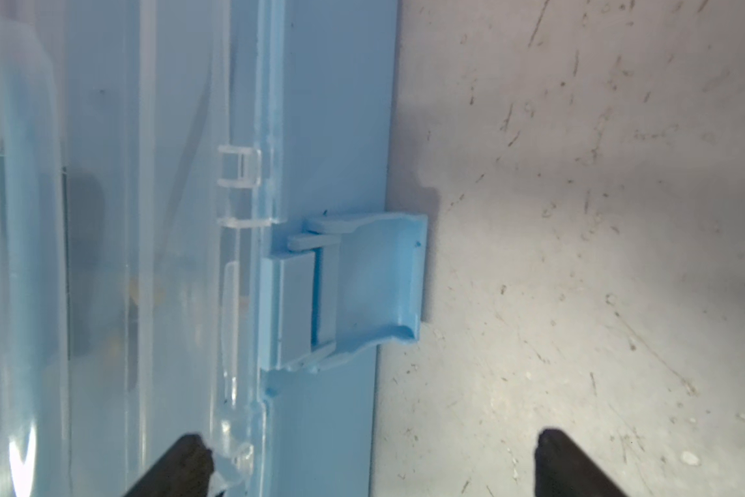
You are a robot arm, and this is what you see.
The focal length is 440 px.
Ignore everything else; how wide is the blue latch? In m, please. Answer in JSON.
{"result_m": 0.048}
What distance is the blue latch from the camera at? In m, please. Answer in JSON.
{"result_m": 0.149}
